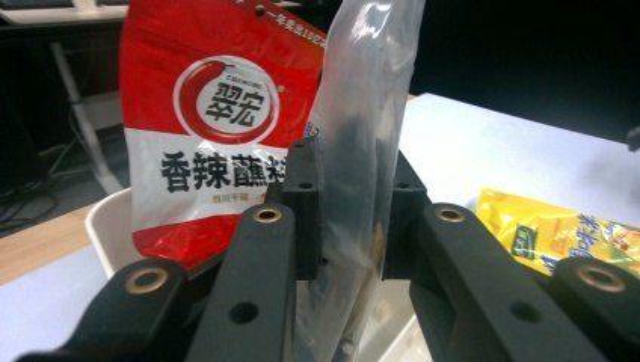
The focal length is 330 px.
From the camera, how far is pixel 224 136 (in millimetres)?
240

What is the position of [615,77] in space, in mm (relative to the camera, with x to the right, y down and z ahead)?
(523, -184, 577)

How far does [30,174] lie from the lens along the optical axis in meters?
1.382

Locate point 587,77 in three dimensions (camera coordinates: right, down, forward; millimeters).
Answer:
(502, -194, 609)

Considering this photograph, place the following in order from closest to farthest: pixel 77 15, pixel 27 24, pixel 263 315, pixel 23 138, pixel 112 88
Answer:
pixel 263 315 < pixel 27 24 < pixel 77 15 < pixel 23 138 < pixel 112 88

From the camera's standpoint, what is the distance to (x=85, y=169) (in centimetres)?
155.7

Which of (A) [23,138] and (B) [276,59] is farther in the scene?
(A) [23,138]

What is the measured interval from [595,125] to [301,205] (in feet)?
2.440

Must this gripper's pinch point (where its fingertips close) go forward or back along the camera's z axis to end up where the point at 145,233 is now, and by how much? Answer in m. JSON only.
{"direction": "forward", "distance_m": 0.078}

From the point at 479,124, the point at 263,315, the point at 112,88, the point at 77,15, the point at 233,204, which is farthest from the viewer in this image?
the point at 112,88

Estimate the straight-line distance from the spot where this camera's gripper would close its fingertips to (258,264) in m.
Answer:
0.052

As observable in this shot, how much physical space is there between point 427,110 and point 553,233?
36.4 centimetres

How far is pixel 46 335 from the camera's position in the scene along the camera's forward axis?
0.225 m

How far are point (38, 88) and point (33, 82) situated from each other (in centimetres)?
2.8

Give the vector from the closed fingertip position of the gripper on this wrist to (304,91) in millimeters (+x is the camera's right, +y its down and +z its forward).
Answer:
(-18, -73, 175)

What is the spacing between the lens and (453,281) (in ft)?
0.202

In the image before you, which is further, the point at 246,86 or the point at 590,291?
the point at 246,86

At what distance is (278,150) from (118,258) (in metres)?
0.136

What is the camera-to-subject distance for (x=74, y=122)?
1.438 m

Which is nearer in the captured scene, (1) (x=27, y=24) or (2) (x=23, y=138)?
(1) (x=27, y=24)

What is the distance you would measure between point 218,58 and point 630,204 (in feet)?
1.548

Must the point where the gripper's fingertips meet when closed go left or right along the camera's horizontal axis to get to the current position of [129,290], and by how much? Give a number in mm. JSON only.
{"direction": "left", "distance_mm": 38}

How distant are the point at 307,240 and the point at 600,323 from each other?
0.199ft

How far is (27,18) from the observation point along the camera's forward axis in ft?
2.719

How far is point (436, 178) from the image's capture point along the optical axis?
1.351 feet

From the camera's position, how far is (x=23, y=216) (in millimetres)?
1309

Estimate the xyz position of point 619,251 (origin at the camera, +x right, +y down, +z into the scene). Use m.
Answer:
(0.254, 0.059, 0.276)
